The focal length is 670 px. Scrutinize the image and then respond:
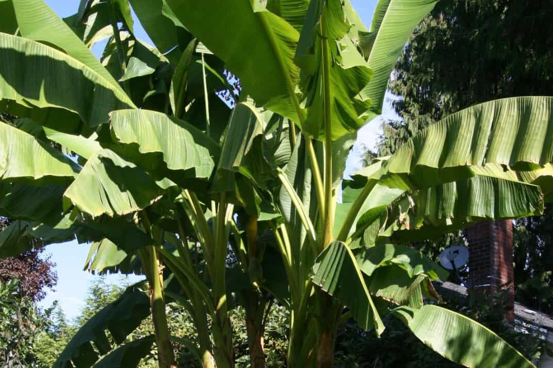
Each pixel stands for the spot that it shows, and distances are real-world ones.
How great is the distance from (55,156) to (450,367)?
15.9ft

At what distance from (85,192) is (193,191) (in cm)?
120

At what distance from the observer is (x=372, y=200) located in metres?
5.89

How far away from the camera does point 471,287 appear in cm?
833

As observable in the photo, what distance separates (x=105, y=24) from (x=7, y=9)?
48.2 inches

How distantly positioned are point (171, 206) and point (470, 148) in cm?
276

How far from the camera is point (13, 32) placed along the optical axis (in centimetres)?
595

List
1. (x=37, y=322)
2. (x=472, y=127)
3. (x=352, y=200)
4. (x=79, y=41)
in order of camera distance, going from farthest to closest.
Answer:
(x=37, y=322), (x=352, y=200), (x=79, y=41), (x=472, y=127)

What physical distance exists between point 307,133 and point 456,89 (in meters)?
7.57

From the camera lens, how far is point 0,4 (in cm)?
561

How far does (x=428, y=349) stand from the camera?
7.72 metres

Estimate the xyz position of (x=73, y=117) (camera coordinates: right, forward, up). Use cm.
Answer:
(-171, 561, 56)

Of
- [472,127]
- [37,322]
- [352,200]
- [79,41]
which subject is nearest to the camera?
[472,127]

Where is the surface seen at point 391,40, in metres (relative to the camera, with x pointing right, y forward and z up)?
(0.99, 5.74, 1.24)

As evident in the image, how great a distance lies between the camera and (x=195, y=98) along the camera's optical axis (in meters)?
7.00

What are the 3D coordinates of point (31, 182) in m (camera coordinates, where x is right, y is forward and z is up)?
(-1.79, 4.89, 0.01)

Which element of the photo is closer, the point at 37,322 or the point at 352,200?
the point at 352,200

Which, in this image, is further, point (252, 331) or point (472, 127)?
point (252, 331)

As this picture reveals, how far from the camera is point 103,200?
4.67 metres

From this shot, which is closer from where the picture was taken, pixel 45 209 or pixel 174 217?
pixel 45 209

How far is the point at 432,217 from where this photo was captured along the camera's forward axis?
5.32 m

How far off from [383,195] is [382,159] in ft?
1.43

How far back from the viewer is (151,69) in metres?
6.41
